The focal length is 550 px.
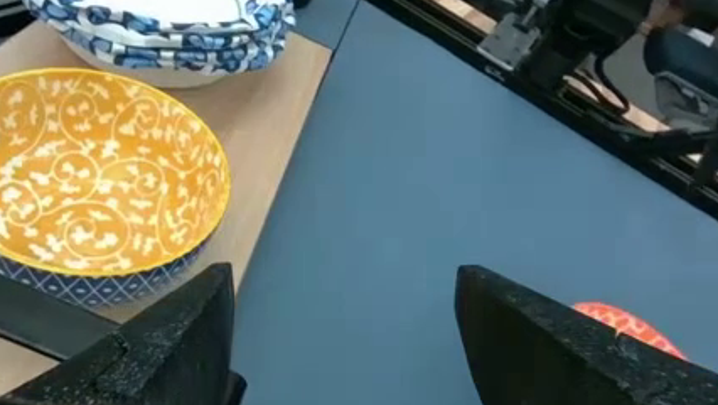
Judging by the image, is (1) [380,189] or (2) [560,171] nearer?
(1) [380,189]

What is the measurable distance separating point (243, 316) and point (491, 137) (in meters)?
0.313

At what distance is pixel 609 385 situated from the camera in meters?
0.066

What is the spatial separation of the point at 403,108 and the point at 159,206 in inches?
11.17

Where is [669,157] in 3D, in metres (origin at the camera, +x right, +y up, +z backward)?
(0.317, 0.046, -0.597)

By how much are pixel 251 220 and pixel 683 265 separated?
426 millimetres

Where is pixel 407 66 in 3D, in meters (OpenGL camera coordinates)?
(0.045, 0.131, -0.533)

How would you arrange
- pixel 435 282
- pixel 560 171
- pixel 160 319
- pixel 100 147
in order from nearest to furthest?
pixel 160 319 < pixel 100 147 < pixel 435 282 < pixel 560 171

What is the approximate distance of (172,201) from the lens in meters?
0.250

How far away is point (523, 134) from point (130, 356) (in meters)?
0.522

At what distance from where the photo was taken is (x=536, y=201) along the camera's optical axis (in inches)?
19.19

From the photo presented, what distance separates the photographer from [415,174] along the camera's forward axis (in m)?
0.438

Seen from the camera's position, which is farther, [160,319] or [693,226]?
[693,226]

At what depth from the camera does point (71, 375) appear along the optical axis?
2.38 inches

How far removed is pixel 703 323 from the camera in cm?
48.1

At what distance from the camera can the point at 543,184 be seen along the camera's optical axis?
50.9 centimetres

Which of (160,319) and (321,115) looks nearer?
(160,319)

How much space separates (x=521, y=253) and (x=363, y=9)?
298 millimetres

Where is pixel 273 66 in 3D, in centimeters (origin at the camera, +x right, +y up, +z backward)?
(-5.8, 9.1, -36.3)

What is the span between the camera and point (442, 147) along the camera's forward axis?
0.475 meters

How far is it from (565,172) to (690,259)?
0.442ft

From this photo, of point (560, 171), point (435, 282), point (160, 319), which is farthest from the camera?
point (560, 171)

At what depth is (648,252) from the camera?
0.513 metres
